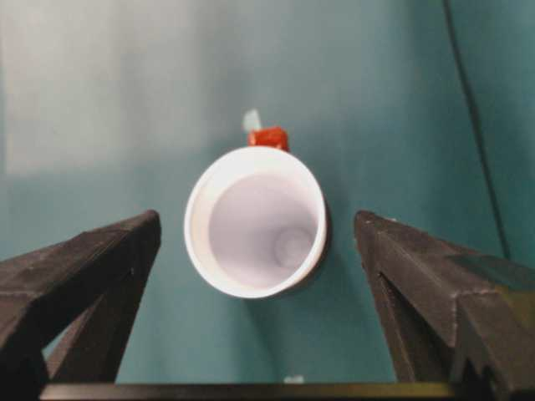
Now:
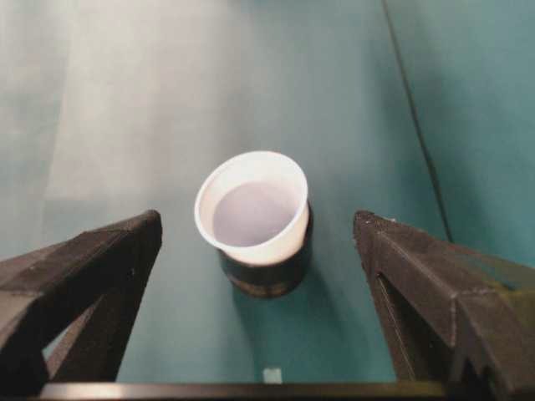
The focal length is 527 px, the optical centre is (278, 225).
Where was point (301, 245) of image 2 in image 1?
[317, 255]
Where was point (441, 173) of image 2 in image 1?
[483, 111]
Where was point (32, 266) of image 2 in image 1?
on the gripper
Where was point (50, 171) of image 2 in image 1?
[6, 143]
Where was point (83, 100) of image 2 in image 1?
[25, 36]
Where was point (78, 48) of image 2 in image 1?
out of view
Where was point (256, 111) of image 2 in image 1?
[245, 35]
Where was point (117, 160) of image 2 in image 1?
[83, 122]
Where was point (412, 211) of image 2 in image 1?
[447, 168]
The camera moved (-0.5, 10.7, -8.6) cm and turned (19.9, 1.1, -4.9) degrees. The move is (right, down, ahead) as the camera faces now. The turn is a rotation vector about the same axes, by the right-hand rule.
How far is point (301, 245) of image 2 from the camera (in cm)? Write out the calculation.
Same point in image 1: (317, 255)
Lens distortion: small
With the camera's turn undone = (317, 255) rotated by (-19.9, -1.1, 4.9) degrees = (298, 453)
Disparity in y = 453 − 245 = 208 px
Pixels from centre = 453 − 225 = 228 px
Depth = (focal length × move down − pixels from centre × move ahead) / disparity = (527 × 10.7 − 228 × (-8.6)) / 208 = (5638.9 − (-1960.8)) / 208 = 7599.7 / 208 = 36.5 cm
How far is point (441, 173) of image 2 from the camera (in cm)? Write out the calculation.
Same point in image 1: (483, 111)
Lens distortion: small
With the camera's turn undone = (483, 111) rotated by (-19.9, -1.1, 4.9) degrees = (471, 313)
Disparity in y = 313 − 173 = 140 px
Pixels from centre = 313 − 225 = 88 px
Depth = (focal length × move down − pixels from centre × move ahead) / disparity = (527 × 10.7 − 88 × (-8.6)) / 140 = (5638.9 − (-756.8)) / 140 = 6395.7 / 140 = 45.7 cm
